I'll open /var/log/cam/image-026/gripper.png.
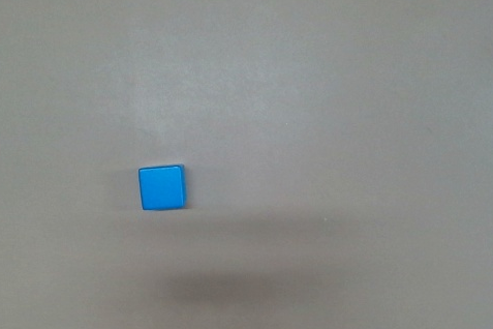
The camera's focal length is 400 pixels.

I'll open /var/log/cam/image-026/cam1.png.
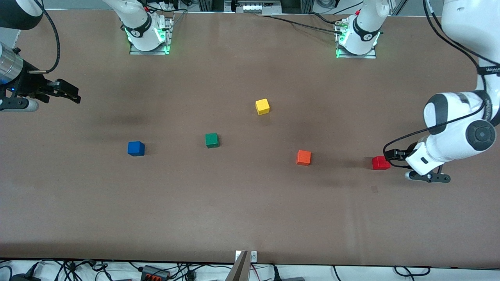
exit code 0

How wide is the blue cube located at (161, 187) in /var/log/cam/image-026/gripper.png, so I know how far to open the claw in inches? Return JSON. {"value_in": 2.2}
